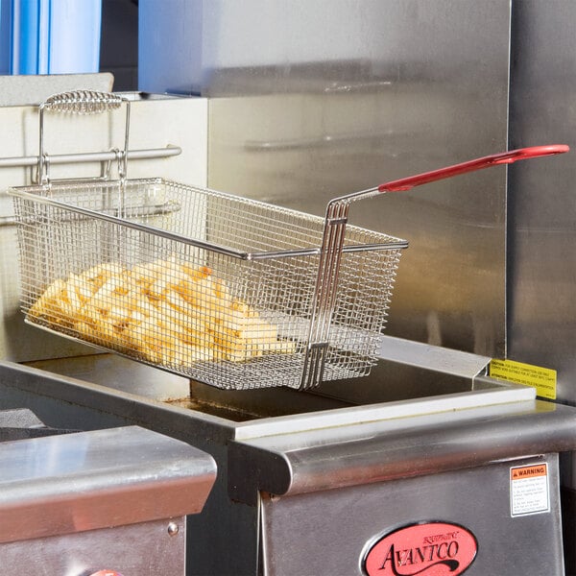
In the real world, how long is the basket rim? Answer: around 0.46 metres
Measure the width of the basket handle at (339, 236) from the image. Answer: Probably around 0.03 metres.
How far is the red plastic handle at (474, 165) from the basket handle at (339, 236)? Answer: My estimate is 0.20 metres.
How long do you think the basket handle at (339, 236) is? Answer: Somewhere around 0.39 metres.
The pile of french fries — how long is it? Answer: I'd guess 0.30 metres.
